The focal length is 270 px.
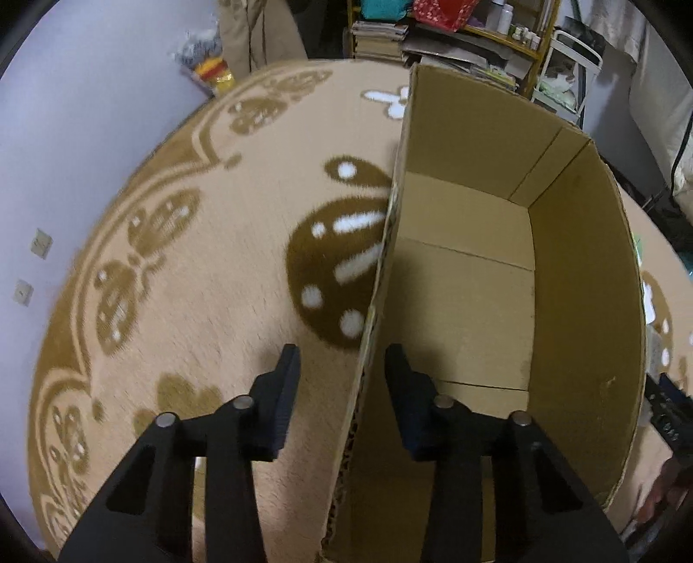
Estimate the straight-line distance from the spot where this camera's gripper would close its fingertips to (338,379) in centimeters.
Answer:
4.6

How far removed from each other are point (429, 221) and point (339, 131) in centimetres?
14.1

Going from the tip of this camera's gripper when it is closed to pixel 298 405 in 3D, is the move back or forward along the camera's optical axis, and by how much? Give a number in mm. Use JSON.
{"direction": "forward", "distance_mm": 31}

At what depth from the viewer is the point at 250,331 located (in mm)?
180

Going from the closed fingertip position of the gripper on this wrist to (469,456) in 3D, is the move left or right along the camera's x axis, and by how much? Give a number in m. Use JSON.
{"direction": "right", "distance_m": 0.033}

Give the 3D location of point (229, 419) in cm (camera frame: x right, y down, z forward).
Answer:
(-3.3, 4.0, 6.6)

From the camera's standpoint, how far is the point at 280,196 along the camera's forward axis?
22.0 centimetres

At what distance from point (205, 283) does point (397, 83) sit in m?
0.347

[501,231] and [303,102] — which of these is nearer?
[501,231]

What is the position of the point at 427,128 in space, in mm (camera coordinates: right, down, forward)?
(61, -111, 162)

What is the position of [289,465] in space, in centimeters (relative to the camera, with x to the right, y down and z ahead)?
(-3.5, 12.3, 14.8)

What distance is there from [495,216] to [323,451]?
0.228 meters

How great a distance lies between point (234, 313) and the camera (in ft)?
0.607

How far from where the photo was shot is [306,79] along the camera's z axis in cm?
31.3

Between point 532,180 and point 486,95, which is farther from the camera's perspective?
point 532,180

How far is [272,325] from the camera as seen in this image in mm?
180

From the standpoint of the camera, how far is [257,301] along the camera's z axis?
187mm

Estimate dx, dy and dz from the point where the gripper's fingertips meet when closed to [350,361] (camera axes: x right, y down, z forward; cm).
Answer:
(0.5, 1.7, 3.9)

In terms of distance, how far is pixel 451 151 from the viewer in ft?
0.576

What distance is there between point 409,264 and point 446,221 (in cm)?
5.1

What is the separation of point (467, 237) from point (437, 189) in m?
0.050

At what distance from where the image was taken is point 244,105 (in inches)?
11.83

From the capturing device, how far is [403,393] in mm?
84

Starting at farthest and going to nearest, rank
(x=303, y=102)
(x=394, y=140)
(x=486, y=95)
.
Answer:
(x=303, y=102), (x=394, y=140), (x=486, y=95)

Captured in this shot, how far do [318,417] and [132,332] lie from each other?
0.182 meters

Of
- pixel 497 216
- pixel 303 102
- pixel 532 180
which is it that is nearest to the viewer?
pixel 532 180

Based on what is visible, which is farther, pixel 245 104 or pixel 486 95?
pixel 245 104
